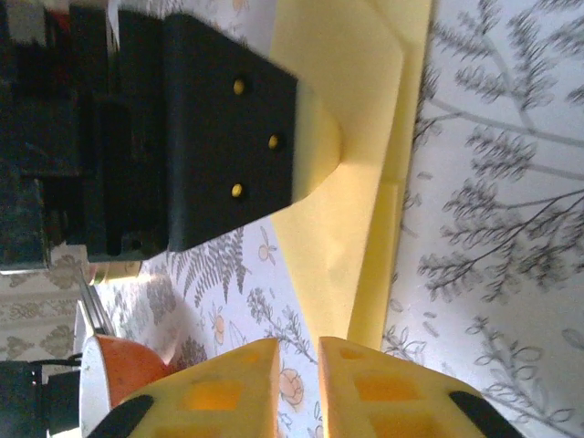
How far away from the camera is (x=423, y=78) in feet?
0.383

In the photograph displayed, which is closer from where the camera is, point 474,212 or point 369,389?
point 369,389

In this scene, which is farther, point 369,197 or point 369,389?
point 369,197

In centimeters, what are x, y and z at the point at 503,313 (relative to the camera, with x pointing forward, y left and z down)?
(9.6, -5.7, 2.6)

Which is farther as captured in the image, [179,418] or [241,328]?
[241,328]

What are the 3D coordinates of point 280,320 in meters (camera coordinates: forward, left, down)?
(0.174, 0.007, 0.050)

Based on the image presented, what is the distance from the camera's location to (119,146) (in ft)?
0.284

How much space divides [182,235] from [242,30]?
16.8 centimetres

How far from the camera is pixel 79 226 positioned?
0.092 metres

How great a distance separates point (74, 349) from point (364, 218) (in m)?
0.742

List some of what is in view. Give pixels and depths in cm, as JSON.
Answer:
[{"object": "paper", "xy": [365, 182], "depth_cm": 13.3}, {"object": "orange dish", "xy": [115, 374], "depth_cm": 22.4}]

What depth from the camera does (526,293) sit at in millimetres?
92

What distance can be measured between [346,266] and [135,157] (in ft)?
0.281

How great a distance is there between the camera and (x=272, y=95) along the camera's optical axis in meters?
0.096

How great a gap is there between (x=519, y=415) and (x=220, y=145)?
0.105 meters

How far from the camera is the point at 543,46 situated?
0.296 ft

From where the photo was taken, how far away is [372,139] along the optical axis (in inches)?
5.14

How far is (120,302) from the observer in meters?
0.420
